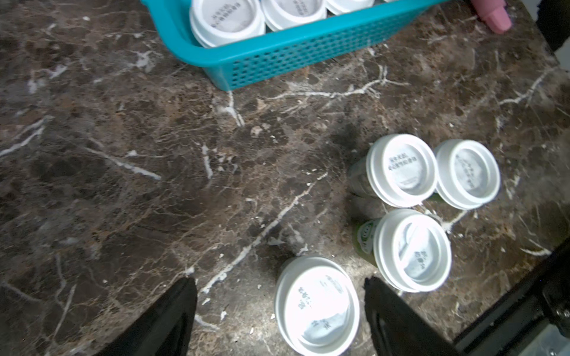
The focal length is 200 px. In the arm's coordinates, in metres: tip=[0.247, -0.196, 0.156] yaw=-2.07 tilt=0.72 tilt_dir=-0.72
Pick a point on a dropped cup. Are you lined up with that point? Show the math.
Dropped cup: pixel (402, 242)
Going straight down, the gripper lands at: (257, 248)
Gap right in the image ≈ 0.134 m
Gap up in the image ≈ 0.008 m
Image right, in the arm's axes = (cos(yaw), sin(yaw)) = (cos(-2.07), sin(-2.07)) = (-0.479, -0.878)
Image up, in the arm's axes = (-sin(yaw), cos(yaw)) = (0.878, -0.479)
Move = gap right × image right + gap up × image up = 0.134 × (-0.479, -0.878) + 0.008 × (0.878, -0.479) = (-0.057, -0.121) m
Goal = tip + move = (0.247, -0.196) + (-0.057, -0.121) = (0.190, -0.317) m
Distance to move = √((-0.057)² + (-0.121)²) = 0.134 m
Lined up (within 0.02 m)? 0.134 ≥ 0.02, so no
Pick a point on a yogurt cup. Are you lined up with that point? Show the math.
Yogurt cup: pixel (317, 309)
Going straight down, the gripper lands at: (257, 248)
Gap right in the image ≈ 0.047 m
Gap up in the image ≈ -0.040 m
Image right, in the arm's axes = (cos(yaw), sin(yaw)) = (cos(-2.07), sin(-2.07)) = (-0.479, -0.878)
Image up, in the arm's axes = (-sin(yaw), cos(yaw)) = (0.878, -0.479)
Move = gap right × image right + gap up × image up = 0.047 × (-0.479, -0.878) + (-0.040) × (0.878, -0.479) = (-0.058, -0.022) m
Goal = tip + move = (0.247, -0.196) + (-0.058, -0.022) = (0.189, -0.218) m
Distance to move = √((-0.058)² + (-0.022)²) = 0.062 m
Lined up (within 0.02 m)? 0.062 ≥ 0.02, so no
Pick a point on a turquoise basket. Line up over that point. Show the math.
Turquoise basket: pixel (240, 56)
Going straight down, the gripper lands at: (257, 248)
Gap right in the image ≈ -0.024 m
Gap up in the image ≈ 0.148 m
Image right, in the arm's axes = (cos(yaw), sin(yaw)) = (cos(-2.07), sin(-2.07)) = (-0.479, -0.878)
Image up, in the arm's axes = (-sin(yaw), cos(yaw)) = (0.878, -0.479)
Move = gap right × image right + gap up × image up = -0.024 × (-0.479, -0.878) + 0.148 × (0.878, -0.479) = (0.141, -0.050) m
Goal = tip + move = (0.247, -0.196) + (0.141, -0.050) = (0.388, -0.246) m
Distance to move = √(0.141² + (-0.050)²) = 0.150 m
Already lined up (within 0.02 m)? 0.150 ≥ 0.02, so no
